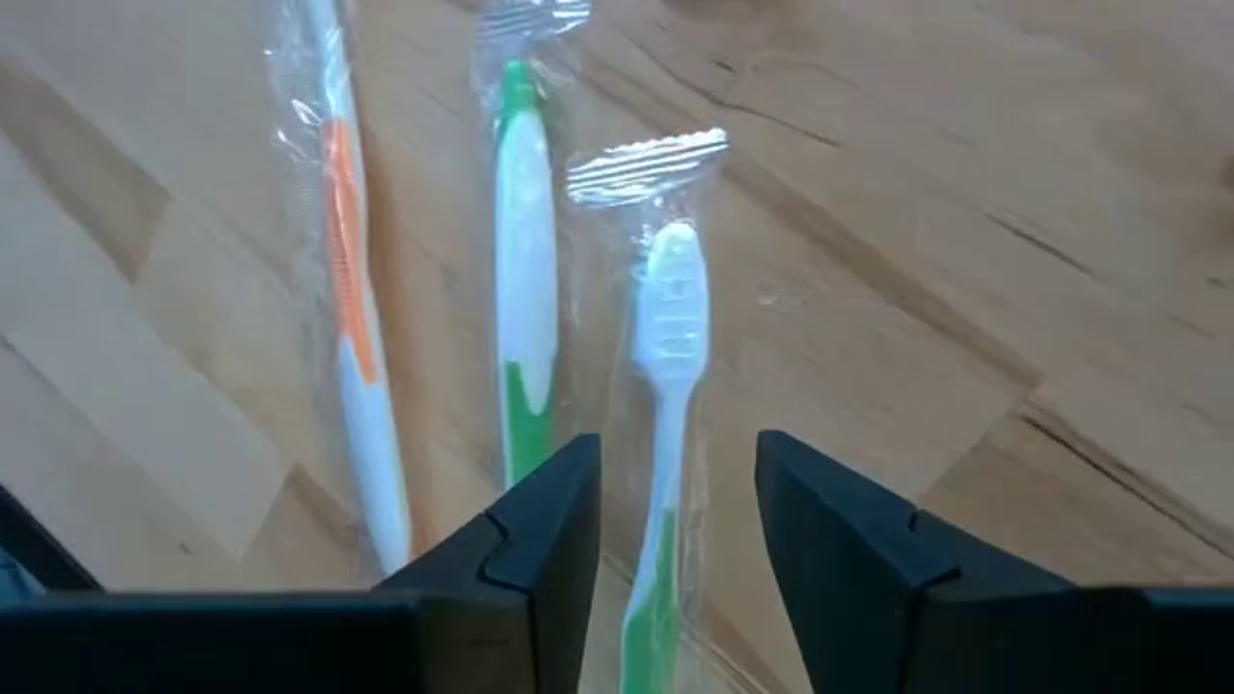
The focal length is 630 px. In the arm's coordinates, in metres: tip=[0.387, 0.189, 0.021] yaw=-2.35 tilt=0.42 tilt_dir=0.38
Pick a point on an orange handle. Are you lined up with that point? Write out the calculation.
Orange handle: pixel (351, 290)
Spot straight below the gripper: (725, 414)
Offset right in the picture ≈ -0.089 m
Offset up in the picture ≈ 0.023 m
Picture right, in the arm's axes = (cos(yaw), sin(yaw)) = (cos(-2.35), sin(-2.35)) = (-0.703, -0.711)
Picture up, in the arm's axes = (-sin(yaw), cos(yaw)) = (0.711, -0.703)
Move = offset right × picture right + offset up × picture up = -0.089 × (-0.703, -0.711) + 0.023 × (0.711, -0.703) = (0.079, 0.047) m
Target = tip + move = (0.387, 0.189) + (0.079, 0.047) = (0.466, 0.236) m
Length of the move = √(0.079² + 0.047²) = 0.092 m
Lined up (within 0.02 m)? 0.092 ≥ 0.02, so no
